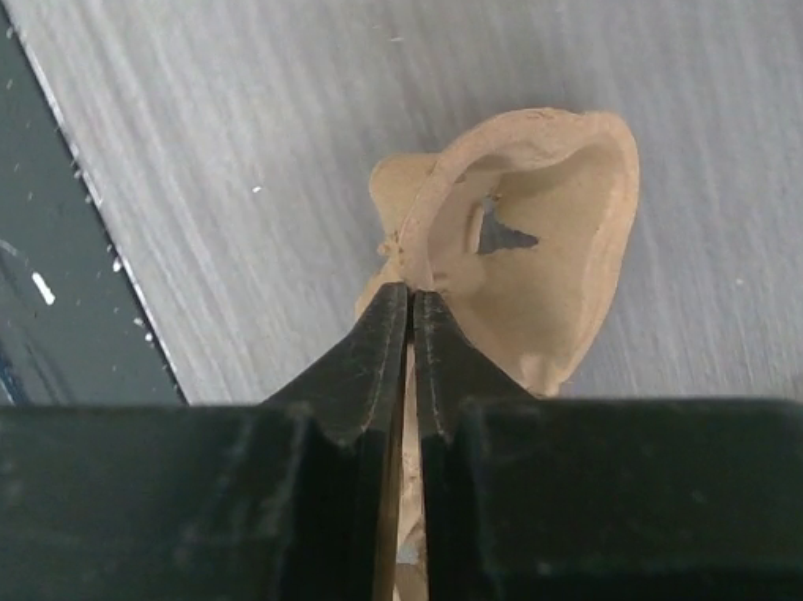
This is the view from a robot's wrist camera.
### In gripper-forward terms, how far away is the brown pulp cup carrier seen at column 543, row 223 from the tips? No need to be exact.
52 mm.

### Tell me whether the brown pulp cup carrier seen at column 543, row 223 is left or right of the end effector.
Right.

